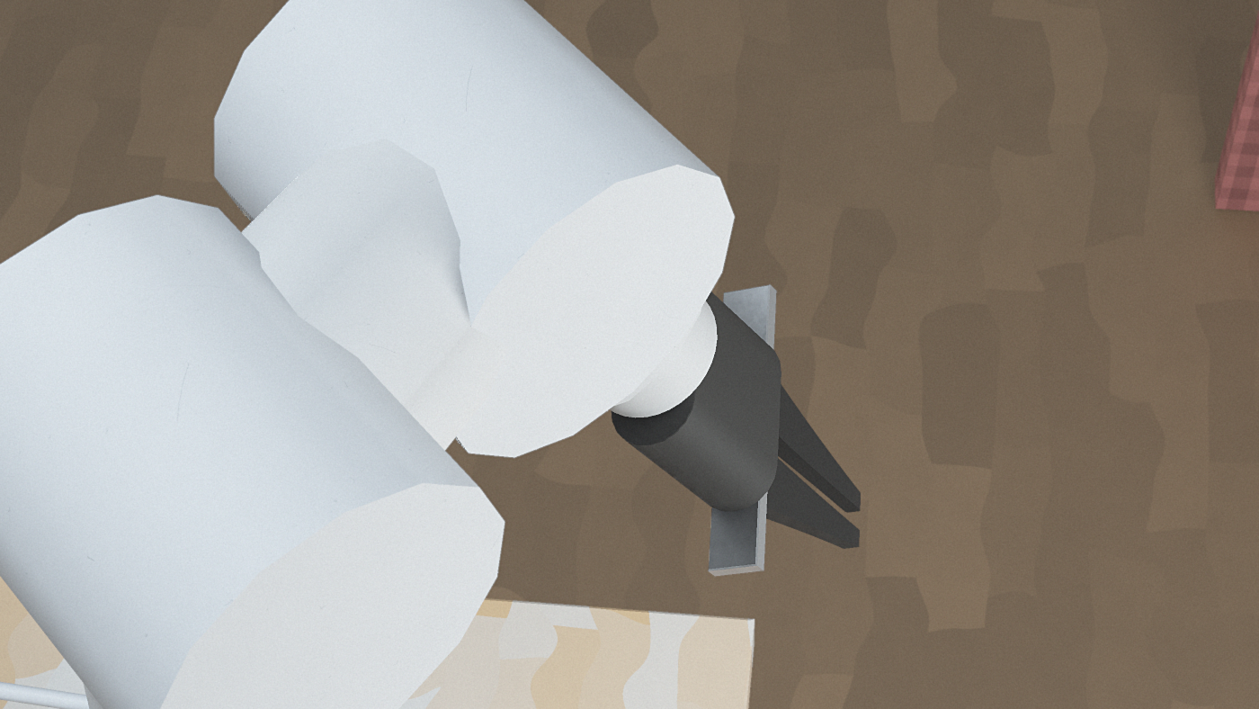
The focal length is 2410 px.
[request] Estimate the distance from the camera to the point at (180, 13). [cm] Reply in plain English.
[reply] Roughly 250 cm from the viewpoint.
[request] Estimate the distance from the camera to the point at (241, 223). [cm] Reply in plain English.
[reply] Roughly 234 cm from the viewpoint.
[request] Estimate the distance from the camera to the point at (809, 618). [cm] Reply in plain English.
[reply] Roughly 208 cm from the viewpoint.
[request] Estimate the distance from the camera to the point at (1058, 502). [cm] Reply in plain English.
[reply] Roughly 213 cm from the viewpoint.
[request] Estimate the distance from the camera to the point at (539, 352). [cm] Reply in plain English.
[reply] Roughly 64 cm from the viewpoint.
